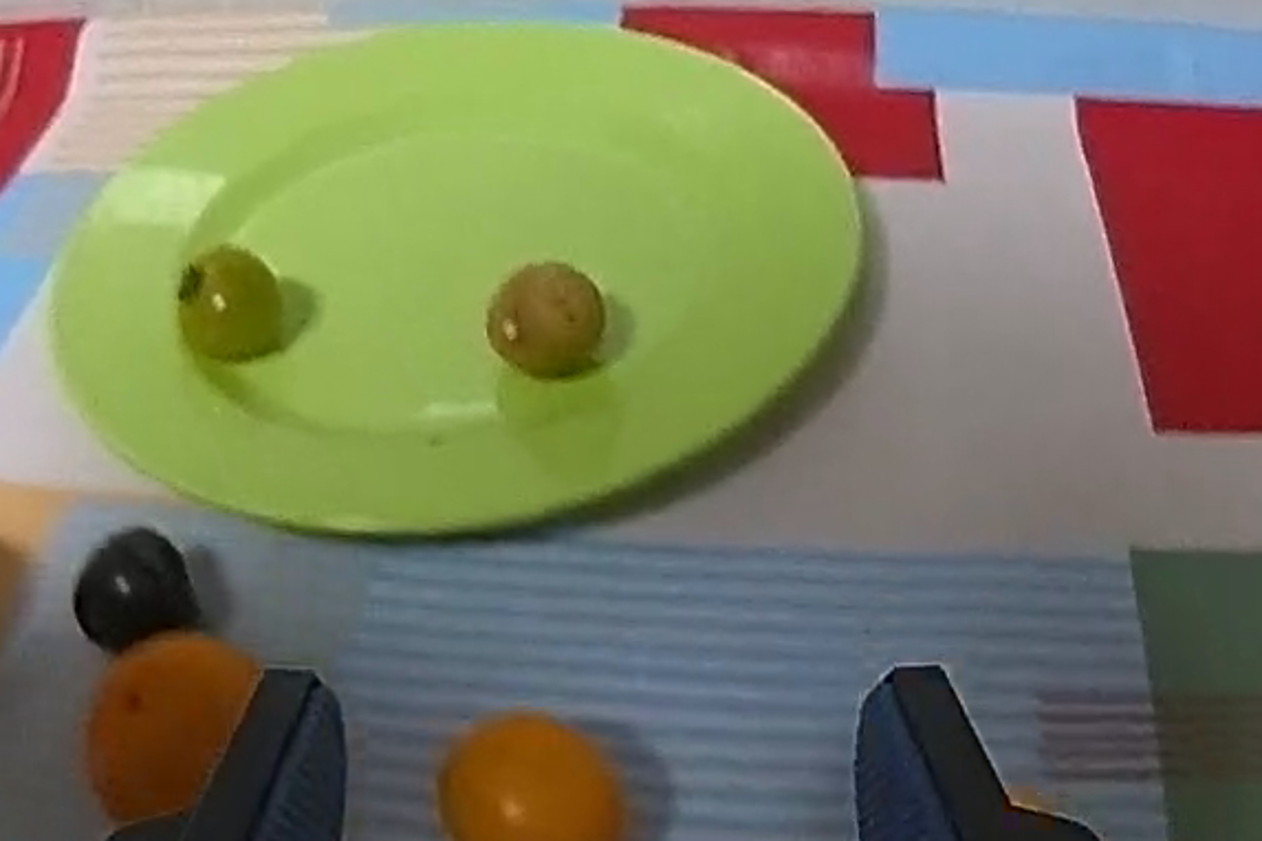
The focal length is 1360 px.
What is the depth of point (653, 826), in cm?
24.0
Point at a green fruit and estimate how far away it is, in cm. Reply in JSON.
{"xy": [227, 300], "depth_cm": 32.7}
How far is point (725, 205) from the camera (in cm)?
36.6
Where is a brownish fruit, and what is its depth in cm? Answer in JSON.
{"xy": [545, 318], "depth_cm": 31.6}
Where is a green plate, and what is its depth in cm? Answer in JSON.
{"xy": [472, 142], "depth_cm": 40.8}
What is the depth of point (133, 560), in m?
0.268
